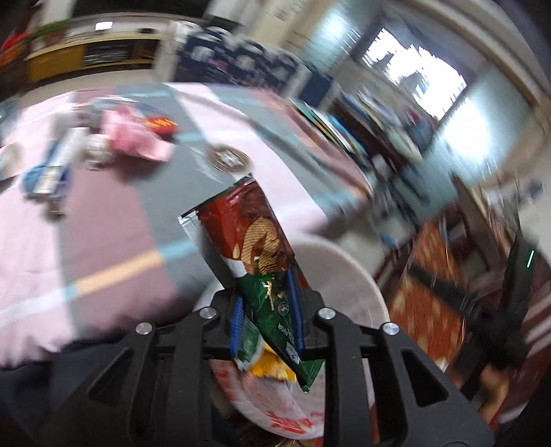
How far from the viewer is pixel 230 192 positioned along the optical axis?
102 mm

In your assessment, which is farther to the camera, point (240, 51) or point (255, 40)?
point (255, 40)

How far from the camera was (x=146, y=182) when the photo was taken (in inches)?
10.06

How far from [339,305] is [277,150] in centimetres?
34.1

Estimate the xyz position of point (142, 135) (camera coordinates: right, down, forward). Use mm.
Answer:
(-161, -110, 224)

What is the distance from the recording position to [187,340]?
6.1 cm

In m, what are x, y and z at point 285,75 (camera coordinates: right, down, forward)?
(0.172, -1.335, 1.607)

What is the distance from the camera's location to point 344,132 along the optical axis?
29.11 inches

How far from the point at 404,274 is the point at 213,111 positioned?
29.46 inches

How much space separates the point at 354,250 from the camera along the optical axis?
114.5 cm

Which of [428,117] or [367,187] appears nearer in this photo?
[367,187]

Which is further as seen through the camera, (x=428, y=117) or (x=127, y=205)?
(x=428, y=117)

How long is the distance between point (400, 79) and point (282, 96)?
2.437m

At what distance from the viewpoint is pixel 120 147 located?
0.699ft

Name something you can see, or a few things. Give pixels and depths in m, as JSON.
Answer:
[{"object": "white lined trash bin", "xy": [347, 271], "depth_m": 0.328}, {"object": "red-and-green snack wrapper", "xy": [257, 254], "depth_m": 0.101}]

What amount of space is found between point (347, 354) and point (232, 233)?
0.070 m

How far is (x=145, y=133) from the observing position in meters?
0.229

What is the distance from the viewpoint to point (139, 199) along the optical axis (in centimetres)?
23.5
